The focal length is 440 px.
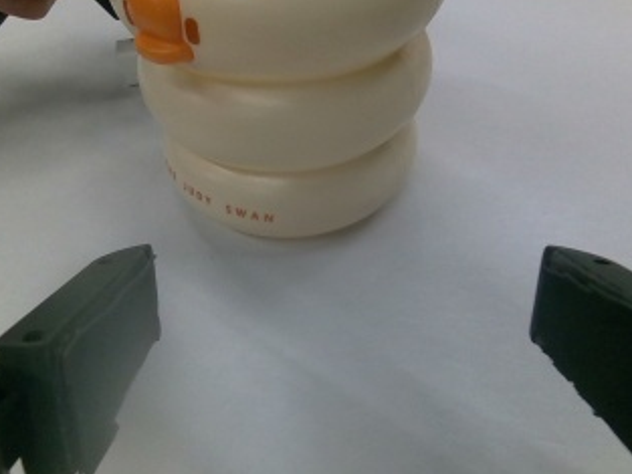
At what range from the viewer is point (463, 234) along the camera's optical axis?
6.67 inches

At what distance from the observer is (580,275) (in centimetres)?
8.2

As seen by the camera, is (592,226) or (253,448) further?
(592,226)

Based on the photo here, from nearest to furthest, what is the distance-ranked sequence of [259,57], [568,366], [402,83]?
[568,366] < [259,57] < [402,83]

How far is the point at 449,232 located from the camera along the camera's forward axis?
6.69 inches

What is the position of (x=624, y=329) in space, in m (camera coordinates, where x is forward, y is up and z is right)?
(0.072, -0.015, 0.050)

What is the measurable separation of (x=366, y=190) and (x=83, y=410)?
111 millimetres

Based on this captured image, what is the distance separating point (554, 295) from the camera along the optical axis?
88 mm

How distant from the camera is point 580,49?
26.3cm

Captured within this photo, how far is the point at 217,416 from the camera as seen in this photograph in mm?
125

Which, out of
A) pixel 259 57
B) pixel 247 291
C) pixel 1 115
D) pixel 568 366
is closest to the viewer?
pixel 568 366

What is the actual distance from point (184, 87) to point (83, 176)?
0.10 meters

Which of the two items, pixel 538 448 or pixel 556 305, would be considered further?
pixel 538 448

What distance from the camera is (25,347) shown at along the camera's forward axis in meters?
0.06

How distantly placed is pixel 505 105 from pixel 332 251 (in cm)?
13.1

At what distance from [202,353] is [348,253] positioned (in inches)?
2.46

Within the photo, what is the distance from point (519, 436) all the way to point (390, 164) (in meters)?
0.09

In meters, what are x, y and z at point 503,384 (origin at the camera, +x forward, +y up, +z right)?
(0.131, -0.044, 0.056)

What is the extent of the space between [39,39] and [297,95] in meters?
0.26

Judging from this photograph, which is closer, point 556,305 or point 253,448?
point 556,305

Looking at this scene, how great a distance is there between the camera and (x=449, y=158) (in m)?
0.20

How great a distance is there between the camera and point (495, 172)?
0.19 metres

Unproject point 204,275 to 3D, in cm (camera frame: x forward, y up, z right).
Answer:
(15.7, -1.4, -4.0)
